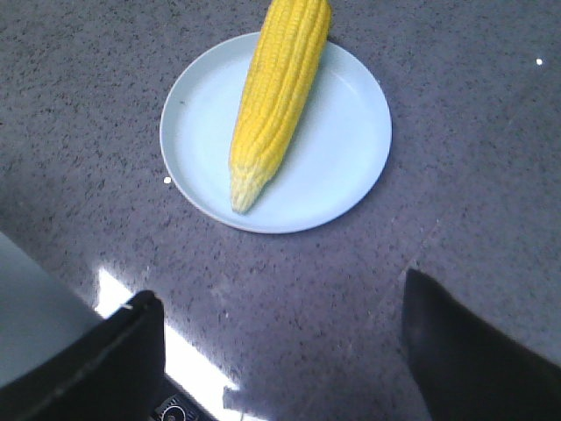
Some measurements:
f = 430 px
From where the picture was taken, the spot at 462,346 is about 0.085 metres away.
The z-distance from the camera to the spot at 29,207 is 0.345 metres.
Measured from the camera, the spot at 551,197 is 0.343 metres away.
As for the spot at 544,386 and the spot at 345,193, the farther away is the spot at 345,193.
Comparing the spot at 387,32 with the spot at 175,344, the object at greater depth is the spot at 387,32.
